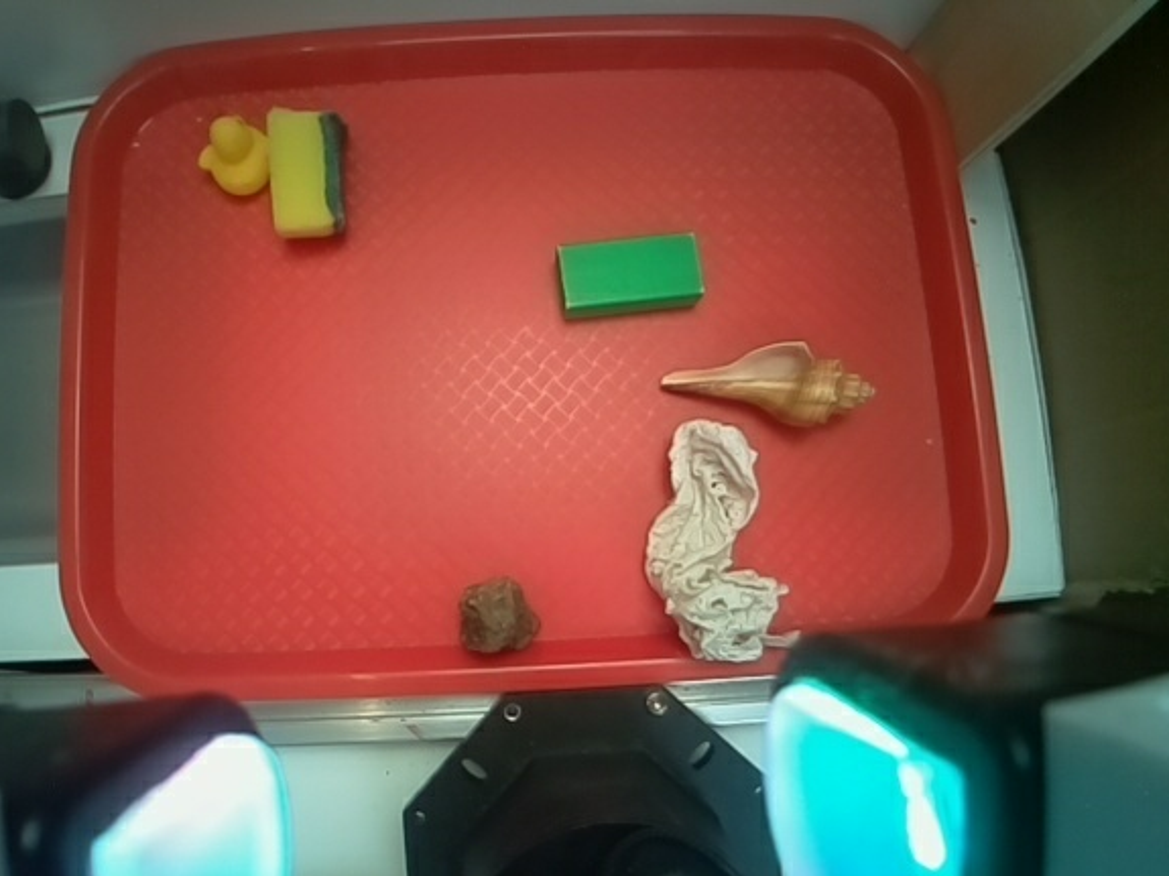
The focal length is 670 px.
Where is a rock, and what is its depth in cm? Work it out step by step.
Position in the image: (497, 612)
Opposite edges: (500, 578), (500, 651)
Apparent size = 651 - 578 = 73 px
Real size ≈ 2.9 cm
Depth = focal length * real size / apparent size = 670 * 2.9 / 73 = 26.6 cm
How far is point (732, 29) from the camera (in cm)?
30.8
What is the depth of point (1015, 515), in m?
0.314
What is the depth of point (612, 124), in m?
0.318
